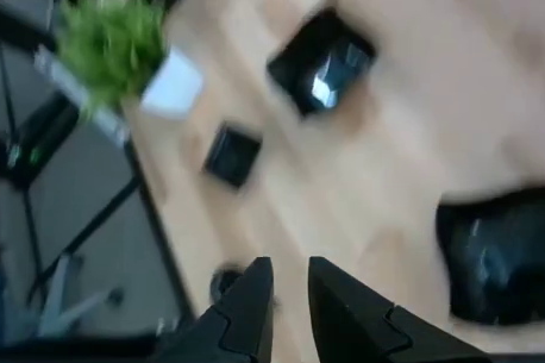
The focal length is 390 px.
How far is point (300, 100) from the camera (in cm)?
35.1
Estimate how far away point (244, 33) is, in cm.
44.3
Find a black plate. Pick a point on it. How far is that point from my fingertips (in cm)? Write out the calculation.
Where the fingertips would meet: pixel (298, 276), depth ≈ 10.9 cm
Black plate: pixel (531, 273), depth ≈ 24.9 cm
Ahead = object depth − fingertip depth = 24.9 − 10.9 = 14.0 cm
Right of the fingertips ≈ 16.5 cm
Down from the fingertips ≈ 2.2 cm
Straight-line distance = √(ahead² + right² + down²) = √(14.0² + 16.5² + 2.2²) = 21.8 cm
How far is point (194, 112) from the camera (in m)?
0.469
